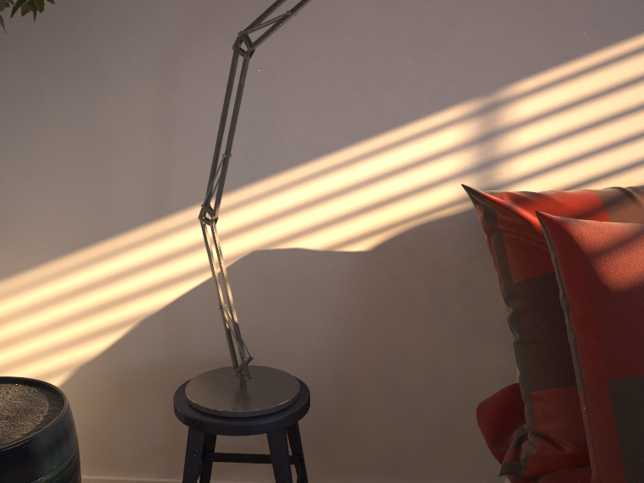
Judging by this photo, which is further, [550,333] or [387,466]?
[387,466]

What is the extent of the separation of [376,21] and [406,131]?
0.28 m

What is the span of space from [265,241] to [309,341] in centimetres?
31

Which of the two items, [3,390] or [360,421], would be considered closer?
[3,390]

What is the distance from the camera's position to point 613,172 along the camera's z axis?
193cm

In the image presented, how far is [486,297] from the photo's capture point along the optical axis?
2014 mm

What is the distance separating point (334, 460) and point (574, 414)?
2.72 feet

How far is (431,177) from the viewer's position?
1952mm

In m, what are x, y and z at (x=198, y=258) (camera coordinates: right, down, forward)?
(-0.34, 0.05, 2.03)

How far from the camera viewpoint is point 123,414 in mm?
2142

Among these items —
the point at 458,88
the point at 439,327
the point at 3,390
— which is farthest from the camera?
the point at 439,327

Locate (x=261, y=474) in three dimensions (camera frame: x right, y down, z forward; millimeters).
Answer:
(-177, 680, 2162)

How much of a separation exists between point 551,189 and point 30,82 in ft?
4.53

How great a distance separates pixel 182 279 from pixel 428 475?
0.89 metres

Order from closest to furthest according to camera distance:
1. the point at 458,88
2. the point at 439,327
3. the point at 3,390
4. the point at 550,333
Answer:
the point at 550,333 < the point at 3,390 < the point at 458,88 < the point at 439,327

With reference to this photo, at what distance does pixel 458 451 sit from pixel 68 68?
4.88ft

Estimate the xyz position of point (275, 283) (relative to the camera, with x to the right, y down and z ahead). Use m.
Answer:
(-0.13, 0.12, 2.03)

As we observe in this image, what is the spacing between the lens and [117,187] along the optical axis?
2.00 meters

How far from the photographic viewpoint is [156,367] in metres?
2.11

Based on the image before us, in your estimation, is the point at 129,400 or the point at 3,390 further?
the point at 129,400

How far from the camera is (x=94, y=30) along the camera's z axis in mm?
1912

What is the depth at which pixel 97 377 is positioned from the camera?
2.12 meters

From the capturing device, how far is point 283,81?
1917mm
